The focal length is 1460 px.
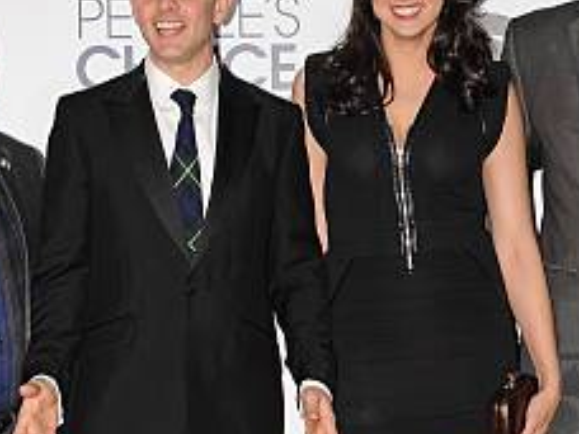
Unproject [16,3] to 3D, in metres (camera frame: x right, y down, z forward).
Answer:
(-0.75, -0.59, 4.11)

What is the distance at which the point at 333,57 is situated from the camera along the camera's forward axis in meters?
3.37

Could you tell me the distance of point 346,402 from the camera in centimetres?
322

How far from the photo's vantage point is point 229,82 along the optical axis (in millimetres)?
3304

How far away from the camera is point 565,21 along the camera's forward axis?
11.5 ft

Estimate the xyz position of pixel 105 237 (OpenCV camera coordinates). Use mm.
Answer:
(-389, 43, 3159)

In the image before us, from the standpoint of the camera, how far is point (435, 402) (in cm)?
318

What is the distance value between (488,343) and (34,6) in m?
1.67

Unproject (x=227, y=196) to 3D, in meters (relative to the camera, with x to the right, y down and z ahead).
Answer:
(-0.13, -0.04, 3.16)

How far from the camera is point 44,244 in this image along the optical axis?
3170 mm

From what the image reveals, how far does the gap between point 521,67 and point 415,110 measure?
371 mm

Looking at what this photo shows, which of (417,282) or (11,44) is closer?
(417,282)

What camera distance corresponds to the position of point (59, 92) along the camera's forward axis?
410cm

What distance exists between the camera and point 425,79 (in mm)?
3310

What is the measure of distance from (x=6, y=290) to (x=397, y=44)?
3.34 feet

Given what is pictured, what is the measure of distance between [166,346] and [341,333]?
40 cm

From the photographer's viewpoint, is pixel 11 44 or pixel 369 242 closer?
pixel 369 242

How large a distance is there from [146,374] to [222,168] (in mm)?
467

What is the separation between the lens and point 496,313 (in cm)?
327

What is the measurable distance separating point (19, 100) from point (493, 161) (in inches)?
58.0

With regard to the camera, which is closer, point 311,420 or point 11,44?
point 311,420
